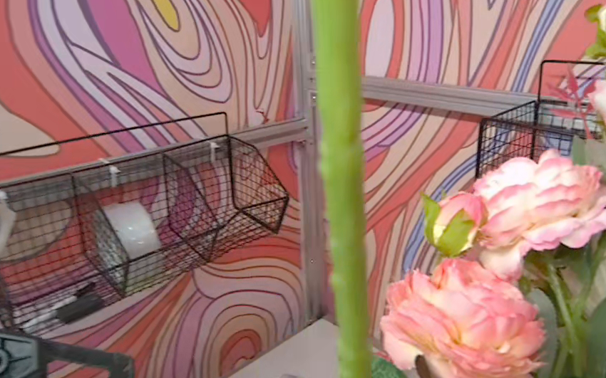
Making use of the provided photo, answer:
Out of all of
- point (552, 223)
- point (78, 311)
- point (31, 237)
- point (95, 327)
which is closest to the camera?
point (552, 223)

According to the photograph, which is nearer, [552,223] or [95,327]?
[552,223]

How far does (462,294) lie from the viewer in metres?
0.193

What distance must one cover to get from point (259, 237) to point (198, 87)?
283 mm

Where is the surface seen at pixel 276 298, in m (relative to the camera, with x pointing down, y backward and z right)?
(0.211, -0.971, -0.051)

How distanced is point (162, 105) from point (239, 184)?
0.563 ft

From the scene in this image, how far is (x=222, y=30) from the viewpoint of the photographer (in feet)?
2.560

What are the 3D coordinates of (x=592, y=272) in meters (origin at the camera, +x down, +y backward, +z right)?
(0.040, -0.226, 0.147)

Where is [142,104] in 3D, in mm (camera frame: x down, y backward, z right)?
(-110, -718, -225)

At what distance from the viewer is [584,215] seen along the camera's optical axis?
20.5 centimetres

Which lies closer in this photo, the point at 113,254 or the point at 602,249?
the point at 602,249

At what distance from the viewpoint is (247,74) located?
2.705ft

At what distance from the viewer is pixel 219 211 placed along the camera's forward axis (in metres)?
0.816

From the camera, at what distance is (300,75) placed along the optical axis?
886 mm

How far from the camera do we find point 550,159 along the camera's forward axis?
21.7 centimetres

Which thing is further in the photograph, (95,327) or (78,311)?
(95,327)

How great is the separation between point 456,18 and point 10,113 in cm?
59.0

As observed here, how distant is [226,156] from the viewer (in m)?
0.794

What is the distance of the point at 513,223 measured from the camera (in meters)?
0.210

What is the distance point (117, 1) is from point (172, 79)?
11.6 cm

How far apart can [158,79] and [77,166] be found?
162mm

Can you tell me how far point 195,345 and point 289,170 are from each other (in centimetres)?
34.1

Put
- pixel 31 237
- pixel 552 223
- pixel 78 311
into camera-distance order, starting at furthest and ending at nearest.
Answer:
1. pixel 31 237
2. pixel 78 311
3. pixel 552 223
